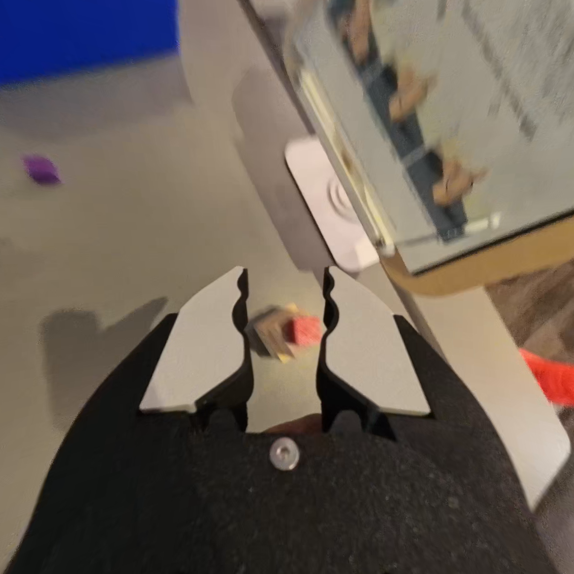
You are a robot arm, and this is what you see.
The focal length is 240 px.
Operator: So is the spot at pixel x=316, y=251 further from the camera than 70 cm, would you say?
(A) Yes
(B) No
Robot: B
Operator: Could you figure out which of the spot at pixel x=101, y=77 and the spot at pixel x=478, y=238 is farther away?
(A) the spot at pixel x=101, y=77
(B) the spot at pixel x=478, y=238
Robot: A
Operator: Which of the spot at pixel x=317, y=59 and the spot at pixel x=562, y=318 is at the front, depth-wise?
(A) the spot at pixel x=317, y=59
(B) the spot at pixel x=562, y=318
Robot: A
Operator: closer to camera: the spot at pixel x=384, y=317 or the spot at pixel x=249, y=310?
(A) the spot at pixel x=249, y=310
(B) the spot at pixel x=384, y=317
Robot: B
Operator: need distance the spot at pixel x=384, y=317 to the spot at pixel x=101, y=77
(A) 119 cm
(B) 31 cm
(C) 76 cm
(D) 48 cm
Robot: D
